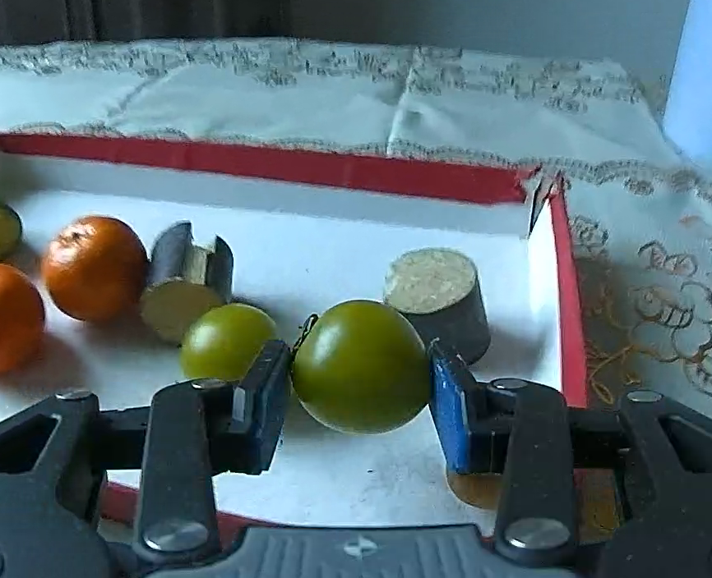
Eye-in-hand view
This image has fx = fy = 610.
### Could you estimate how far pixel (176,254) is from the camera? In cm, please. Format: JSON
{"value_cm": 22.0}

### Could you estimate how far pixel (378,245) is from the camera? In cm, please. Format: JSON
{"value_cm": 28.2}

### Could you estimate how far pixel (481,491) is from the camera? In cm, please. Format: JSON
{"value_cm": 15.8}

